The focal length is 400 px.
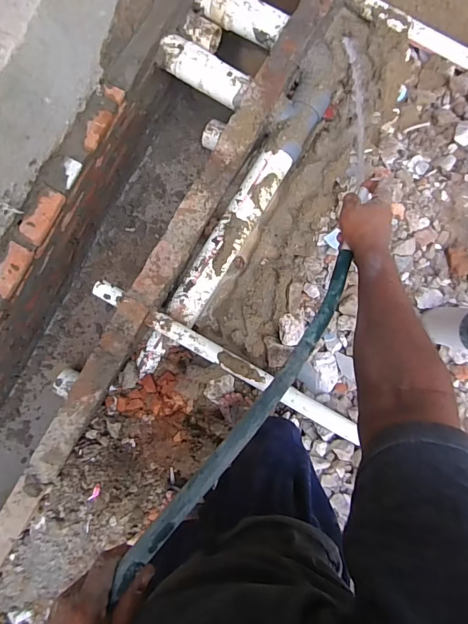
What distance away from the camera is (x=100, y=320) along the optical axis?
1787 mm

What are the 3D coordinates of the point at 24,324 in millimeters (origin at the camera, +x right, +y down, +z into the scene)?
(-825, 48, 1580)

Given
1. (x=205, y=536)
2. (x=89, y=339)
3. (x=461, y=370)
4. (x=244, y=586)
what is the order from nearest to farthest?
(x=244, y=586)
(x=205, y=536)
(x=461, y=370)
(x=89, y=339)

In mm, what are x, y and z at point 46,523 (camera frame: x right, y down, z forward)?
(-630, 710, 1352)

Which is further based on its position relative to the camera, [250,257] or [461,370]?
[250,257]

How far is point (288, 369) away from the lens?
46.7cm

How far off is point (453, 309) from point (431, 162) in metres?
0.483

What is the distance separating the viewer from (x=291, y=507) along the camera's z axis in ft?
1.936

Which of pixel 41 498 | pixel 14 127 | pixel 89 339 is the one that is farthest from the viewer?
pixel 89 339

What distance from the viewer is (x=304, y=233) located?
1.352 meters

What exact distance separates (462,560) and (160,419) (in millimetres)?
1227

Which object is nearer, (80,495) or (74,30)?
(74,30)

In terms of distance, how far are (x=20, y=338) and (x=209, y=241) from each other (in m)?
0.862

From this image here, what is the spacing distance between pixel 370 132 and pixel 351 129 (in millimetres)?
65

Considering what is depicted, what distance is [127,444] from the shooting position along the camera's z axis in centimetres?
139.3

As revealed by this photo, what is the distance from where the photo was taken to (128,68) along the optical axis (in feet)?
4.340

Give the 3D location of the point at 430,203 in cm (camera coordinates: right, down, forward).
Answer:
(61.4, -33.9, 126.0)

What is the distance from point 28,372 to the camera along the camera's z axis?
1773mm

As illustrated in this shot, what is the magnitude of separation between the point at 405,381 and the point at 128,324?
106.7 centimetres

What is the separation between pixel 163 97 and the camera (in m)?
1.616

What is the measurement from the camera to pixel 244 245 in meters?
1.423

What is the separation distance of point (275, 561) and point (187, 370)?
0.977 meters
